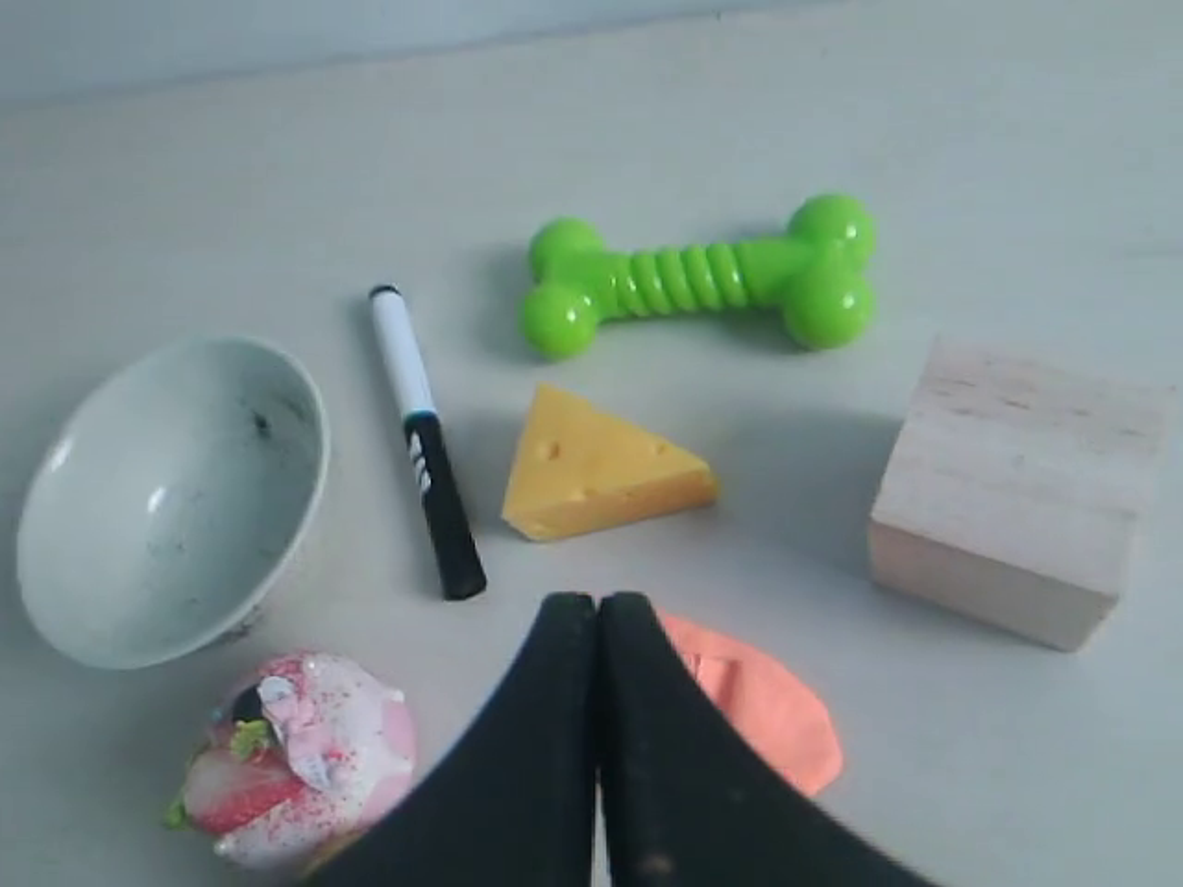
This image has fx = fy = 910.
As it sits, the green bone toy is 3cm tall.
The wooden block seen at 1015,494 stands 6cm high.
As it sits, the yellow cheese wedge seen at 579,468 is 3cm tall.
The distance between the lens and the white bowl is 38cm.
